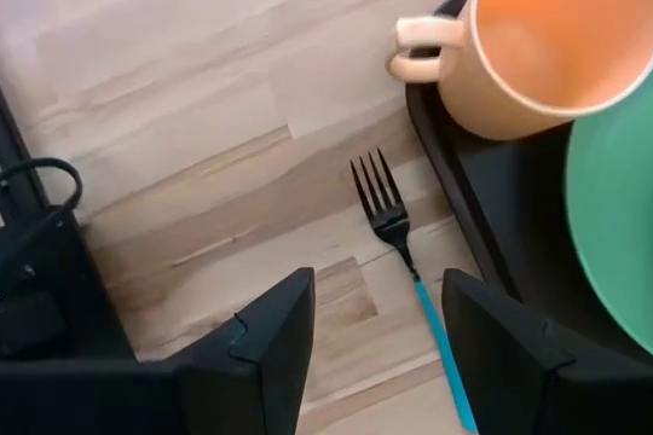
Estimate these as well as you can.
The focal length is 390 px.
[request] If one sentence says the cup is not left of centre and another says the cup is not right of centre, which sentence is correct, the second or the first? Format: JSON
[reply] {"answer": "the first"}
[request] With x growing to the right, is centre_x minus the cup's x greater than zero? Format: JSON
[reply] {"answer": "no"}
